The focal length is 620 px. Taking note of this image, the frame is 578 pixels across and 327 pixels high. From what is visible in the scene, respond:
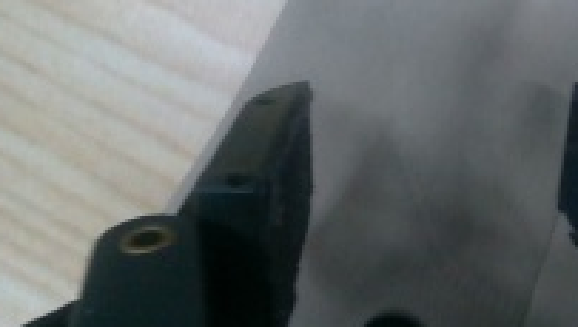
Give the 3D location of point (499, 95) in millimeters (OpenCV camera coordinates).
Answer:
(39, -13, 111)

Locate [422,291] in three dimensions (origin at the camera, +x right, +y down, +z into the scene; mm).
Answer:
(22, 20, 99)

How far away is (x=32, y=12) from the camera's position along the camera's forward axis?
16.2 cm

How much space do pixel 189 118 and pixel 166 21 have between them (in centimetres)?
2.7

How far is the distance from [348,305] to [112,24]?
9.5cm

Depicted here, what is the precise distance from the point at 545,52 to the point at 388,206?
0.146 ft

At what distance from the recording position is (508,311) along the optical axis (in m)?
0.096

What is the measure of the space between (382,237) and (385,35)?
0.042 m

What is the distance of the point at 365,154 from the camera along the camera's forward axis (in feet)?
0.366

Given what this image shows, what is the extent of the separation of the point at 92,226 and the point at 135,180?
13 millimetres

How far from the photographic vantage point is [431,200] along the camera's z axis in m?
0.103

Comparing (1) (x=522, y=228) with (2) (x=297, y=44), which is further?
(2) (x=297, y=44)

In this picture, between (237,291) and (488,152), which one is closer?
(237,291)

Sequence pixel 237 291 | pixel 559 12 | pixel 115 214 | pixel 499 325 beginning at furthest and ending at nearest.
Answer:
pixel 115 214 > pixel 559 12 > pixel 499 325 > pixel 237 291

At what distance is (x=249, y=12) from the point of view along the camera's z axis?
151 millimetres

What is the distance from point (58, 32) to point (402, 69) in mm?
90

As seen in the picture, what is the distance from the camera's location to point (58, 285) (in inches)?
5.36

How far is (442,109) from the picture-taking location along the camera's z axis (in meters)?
0.111

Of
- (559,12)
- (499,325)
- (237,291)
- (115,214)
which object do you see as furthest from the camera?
(115,214)

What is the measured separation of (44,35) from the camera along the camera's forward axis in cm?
15.9

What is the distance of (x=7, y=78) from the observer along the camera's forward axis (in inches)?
6.16

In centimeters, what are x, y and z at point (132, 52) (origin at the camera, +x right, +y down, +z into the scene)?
(-3.7, -2.7, 15.3)

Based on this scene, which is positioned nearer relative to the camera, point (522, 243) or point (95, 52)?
point (522, 243)
